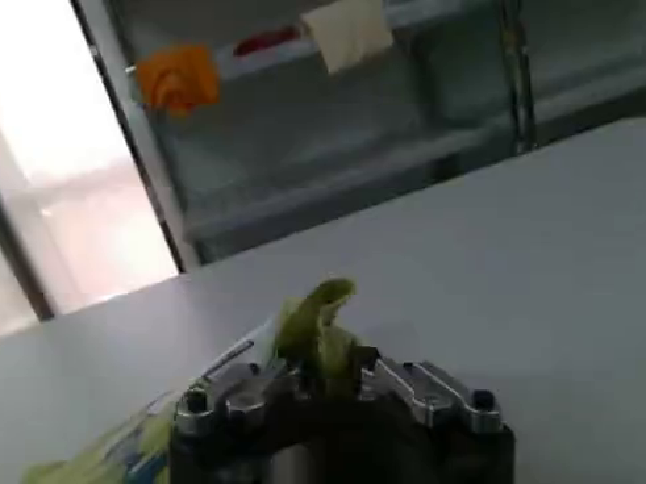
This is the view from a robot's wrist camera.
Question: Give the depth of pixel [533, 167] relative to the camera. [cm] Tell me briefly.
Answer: 61.7 centimeters, roughly.

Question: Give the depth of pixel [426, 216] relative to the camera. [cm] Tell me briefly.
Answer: 55.8 centimeters, roughly.

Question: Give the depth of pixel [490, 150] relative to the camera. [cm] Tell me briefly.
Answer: 136.8 centimeters, roughly.

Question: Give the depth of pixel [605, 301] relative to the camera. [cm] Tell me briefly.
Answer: 30.7 centimeters, roughly.

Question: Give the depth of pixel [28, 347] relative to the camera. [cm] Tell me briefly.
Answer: 50.8 centimeters, roughly.

